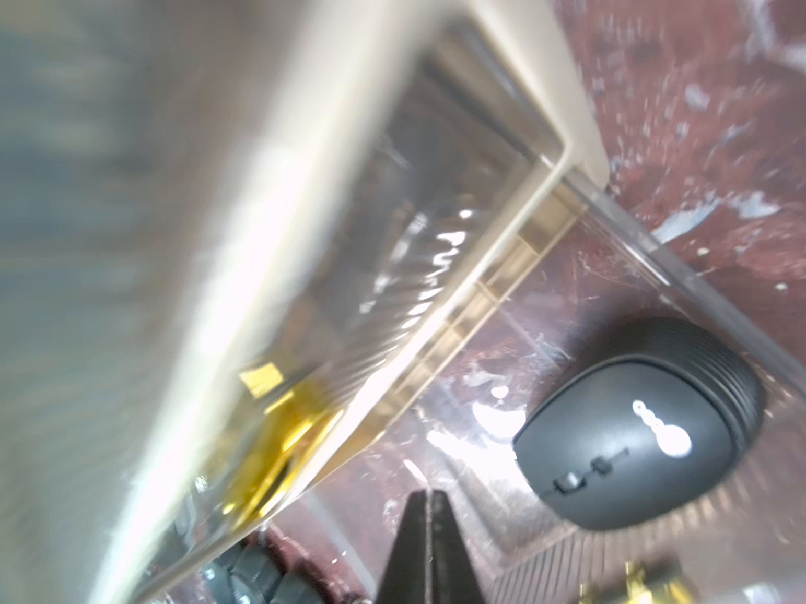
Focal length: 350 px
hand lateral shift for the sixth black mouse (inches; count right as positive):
+3.0
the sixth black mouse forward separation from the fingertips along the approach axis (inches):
1.3
